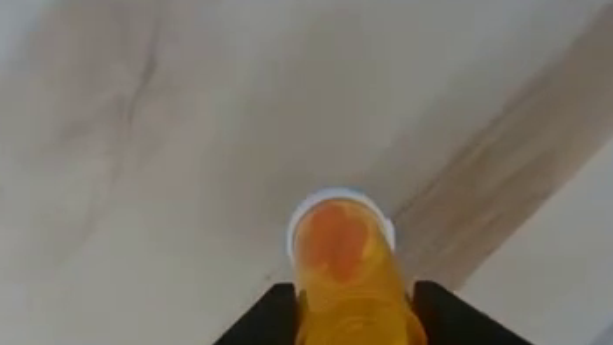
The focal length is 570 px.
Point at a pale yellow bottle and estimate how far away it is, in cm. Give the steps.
Pixel: (363, 340)
Endpoints: (300, 304), (407, 296)
Size in pixels = sqrt((407 - 300)^2 + (304 - 296)^2) = 107 px
Physical size ≈ 1.8 cm
Distance from the camera = focal length * physical size / size in pixels = 570 * 1.8 / 107 = 9.6 cm
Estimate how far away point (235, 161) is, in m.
0.15
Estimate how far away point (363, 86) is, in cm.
15.0
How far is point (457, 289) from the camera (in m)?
0.17
